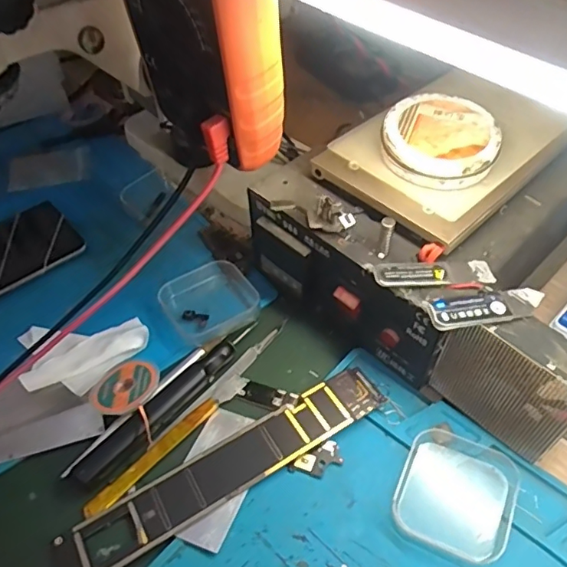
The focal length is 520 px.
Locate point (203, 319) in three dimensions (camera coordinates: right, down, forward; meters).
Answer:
(-0.059, 0.027, 0.393)

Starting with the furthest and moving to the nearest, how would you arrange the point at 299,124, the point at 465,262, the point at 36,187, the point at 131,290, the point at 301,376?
the point at 299,124 → the point at 36,187 → the point at 131,290 → the point at 301,376 → the point at 465,262

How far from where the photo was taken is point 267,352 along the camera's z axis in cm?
37.8

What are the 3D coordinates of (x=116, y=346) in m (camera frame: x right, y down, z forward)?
(-0.117, 0.045, 0.375)

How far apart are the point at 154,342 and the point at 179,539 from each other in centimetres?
13.6

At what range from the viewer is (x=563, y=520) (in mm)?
287

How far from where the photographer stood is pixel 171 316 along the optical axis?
15.49 inches

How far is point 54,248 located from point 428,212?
0.298 meters

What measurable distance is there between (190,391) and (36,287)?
171 mm

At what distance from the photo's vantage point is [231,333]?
0.375 m

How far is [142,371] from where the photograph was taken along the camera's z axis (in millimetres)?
354

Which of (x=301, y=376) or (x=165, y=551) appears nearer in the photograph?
(x=165, y=551)

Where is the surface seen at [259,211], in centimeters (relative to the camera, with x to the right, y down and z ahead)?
(-1.6, -5.0, 36.5)

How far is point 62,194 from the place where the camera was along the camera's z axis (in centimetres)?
49.4

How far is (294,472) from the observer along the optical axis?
31.5 centimetres

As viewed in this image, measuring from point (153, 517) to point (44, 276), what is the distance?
0.223m

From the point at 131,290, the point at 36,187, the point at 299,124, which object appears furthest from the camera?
the point at 299,124

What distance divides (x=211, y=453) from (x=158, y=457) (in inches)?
1.32

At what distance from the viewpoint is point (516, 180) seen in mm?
336

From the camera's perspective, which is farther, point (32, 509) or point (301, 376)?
point (301, 376)

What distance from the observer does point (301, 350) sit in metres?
0.379

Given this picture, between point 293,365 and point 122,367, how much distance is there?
0.116m

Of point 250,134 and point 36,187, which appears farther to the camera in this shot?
point 36,187
